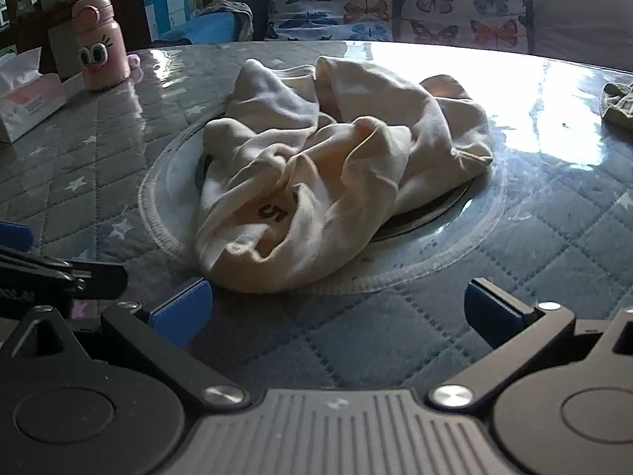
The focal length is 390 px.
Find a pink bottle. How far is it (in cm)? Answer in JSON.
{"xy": [102, 54], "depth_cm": 49.2}
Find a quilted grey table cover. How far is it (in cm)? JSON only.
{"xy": [599, 227], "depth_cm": 23.3}
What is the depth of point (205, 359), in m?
0.174
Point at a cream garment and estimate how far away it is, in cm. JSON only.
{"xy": [318, 153], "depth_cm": 28.0}
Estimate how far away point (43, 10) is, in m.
2.103
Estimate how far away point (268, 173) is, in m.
0.243
